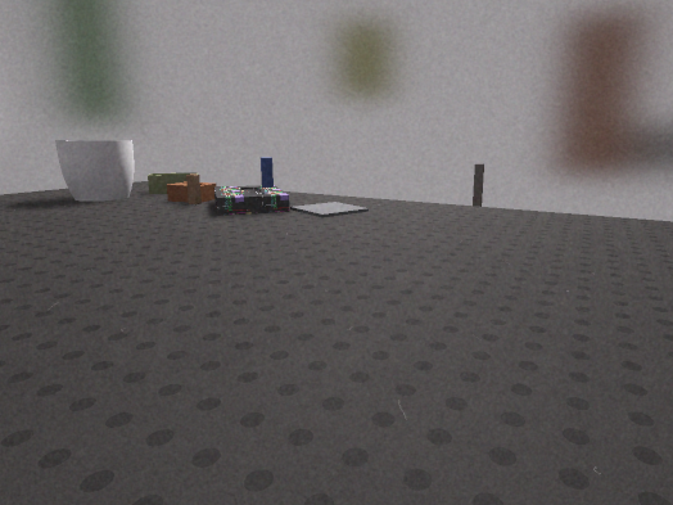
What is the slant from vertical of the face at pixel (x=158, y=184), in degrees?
0 degrees
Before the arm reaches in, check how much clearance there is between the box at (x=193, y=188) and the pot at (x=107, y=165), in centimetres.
15.7 centimeters
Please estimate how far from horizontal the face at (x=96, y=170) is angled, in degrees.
84 degrees
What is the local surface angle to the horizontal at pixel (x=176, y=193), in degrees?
90 degrees
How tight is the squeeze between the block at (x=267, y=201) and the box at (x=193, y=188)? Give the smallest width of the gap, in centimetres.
2.5 centimeters
